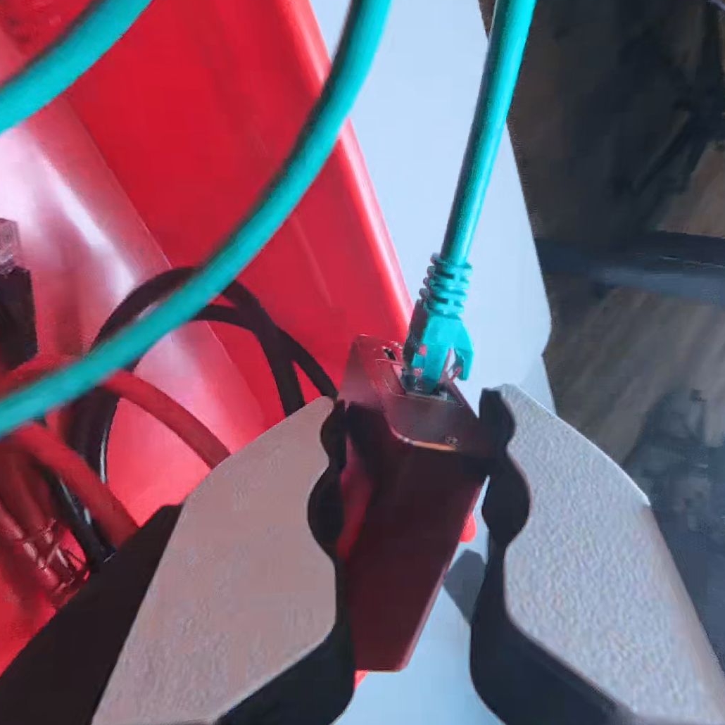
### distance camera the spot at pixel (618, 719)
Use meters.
About 0.055 m.

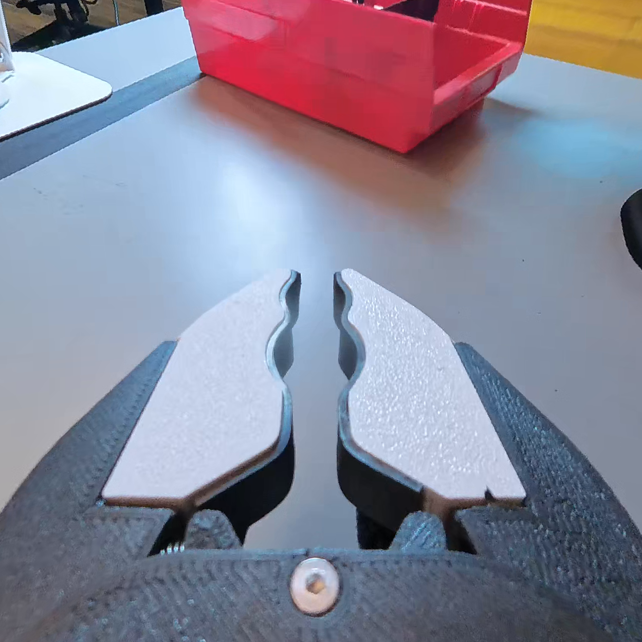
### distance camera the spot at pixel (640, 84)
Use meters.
About 0.510 m.

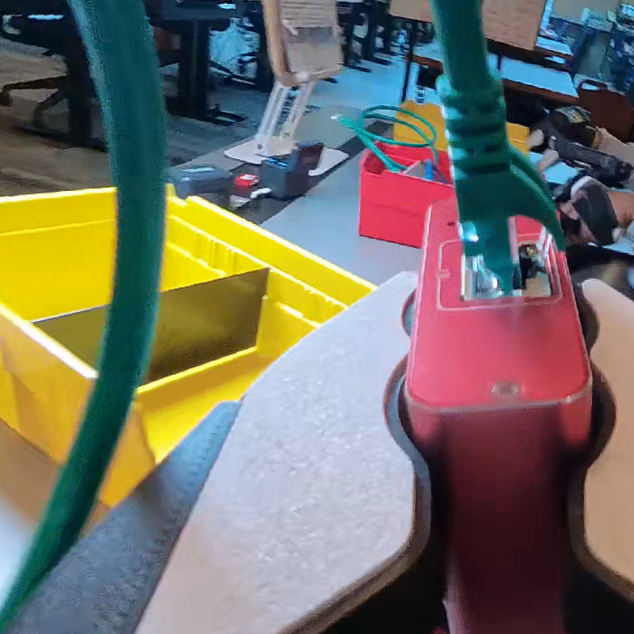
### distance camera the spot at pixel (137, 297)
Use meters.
About 0.092 m.

